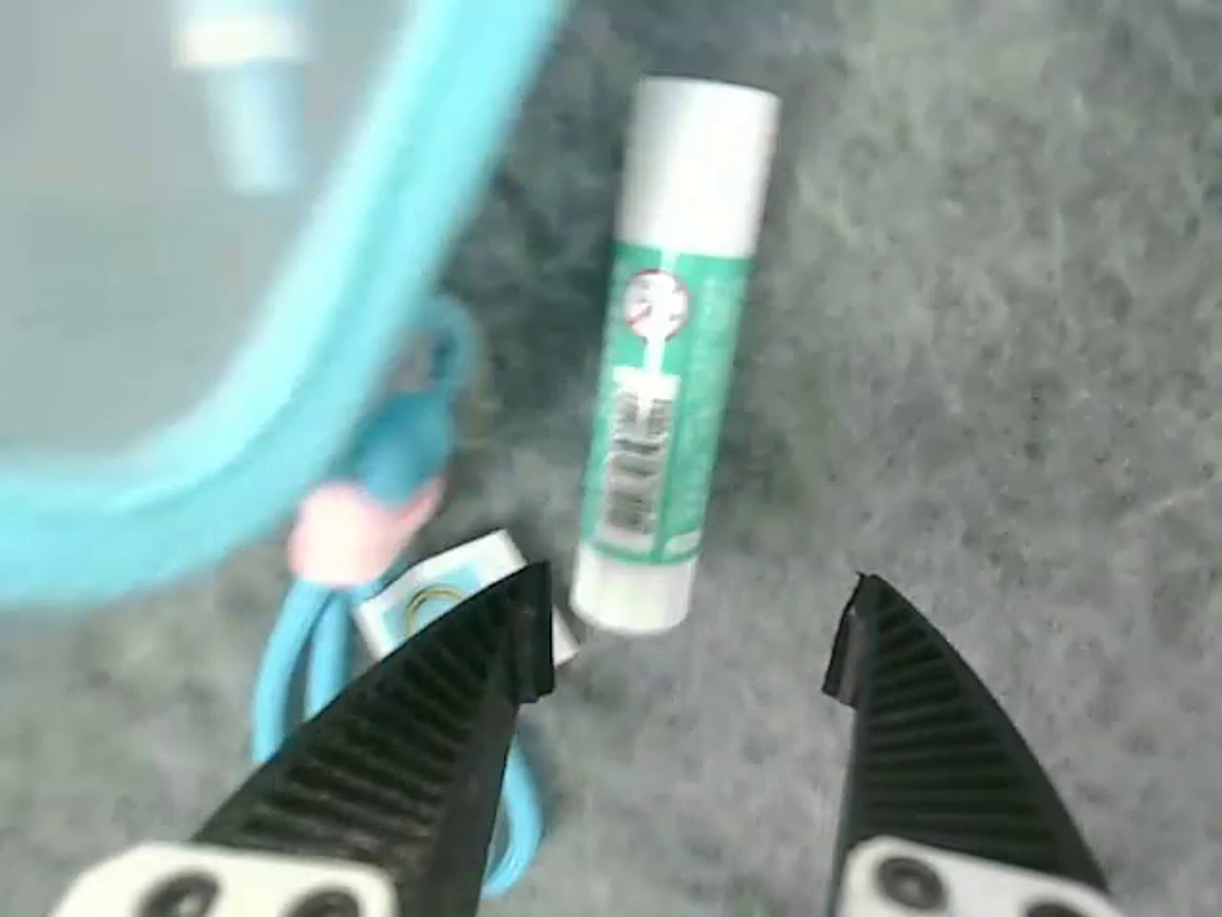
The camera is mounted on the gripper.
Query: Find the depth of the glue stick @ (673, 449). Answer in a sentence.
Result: The range from the camera to the glue stick @ (673, 449) is 0.132 m.
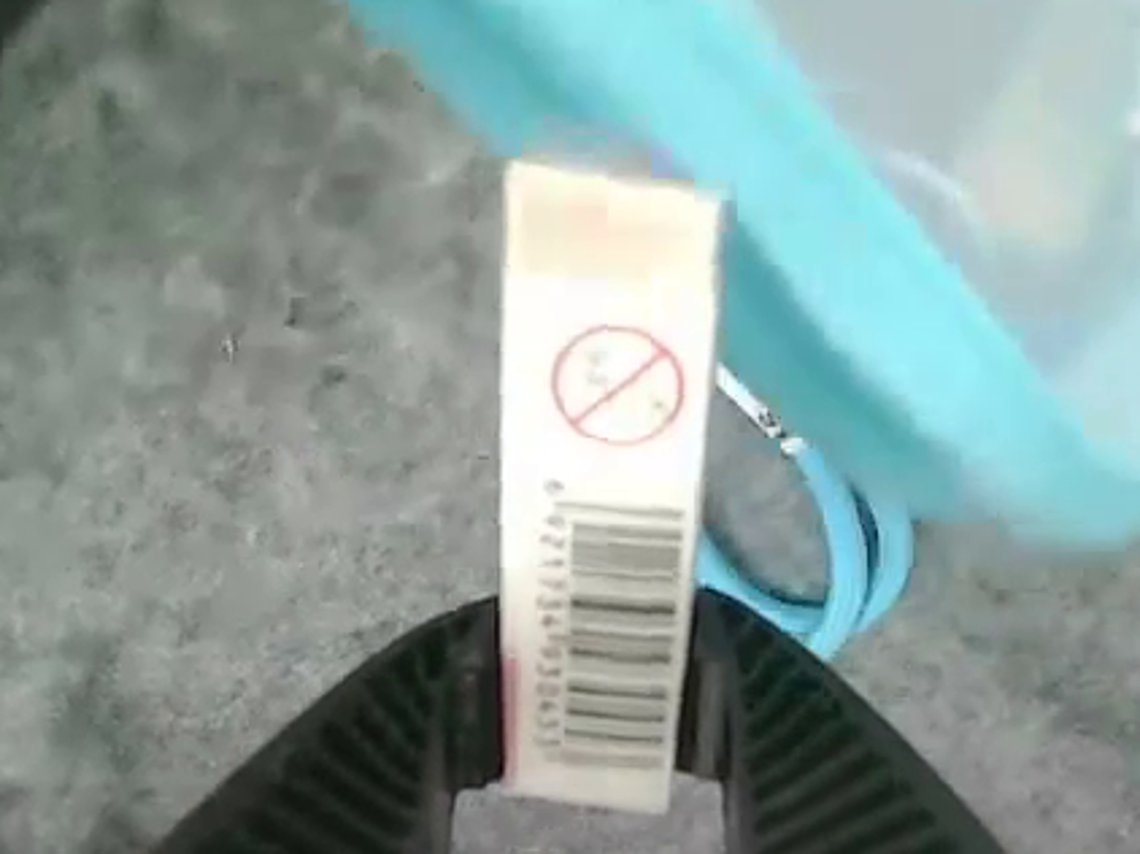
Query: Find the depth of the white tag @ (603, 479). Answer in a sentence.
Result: The range from the camera to the white tag @ (603, 479) is 0.105 m.
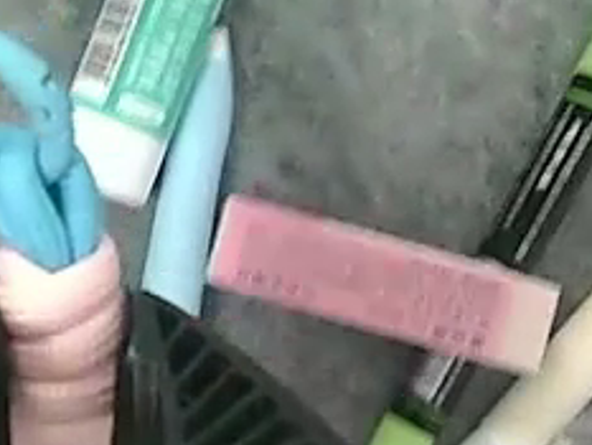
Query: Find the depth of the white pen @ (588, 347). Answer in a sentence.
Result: The range from the camera to the white pen @ (588, 347) is 0.215 m.
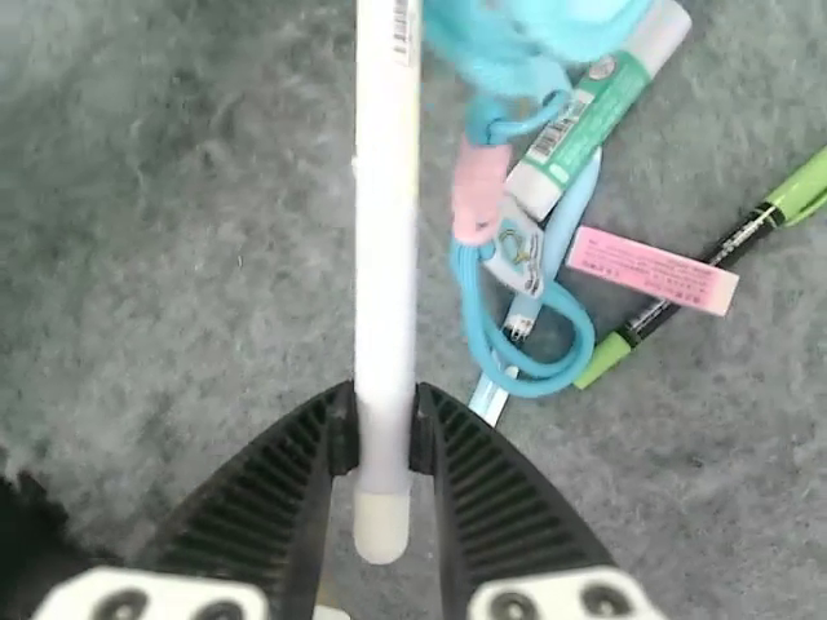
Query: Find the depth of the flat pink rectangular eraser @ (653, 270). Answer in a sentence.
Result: The range from the camera to the flat pink rectangular eraser @ (653, 270) is 0.212 m.
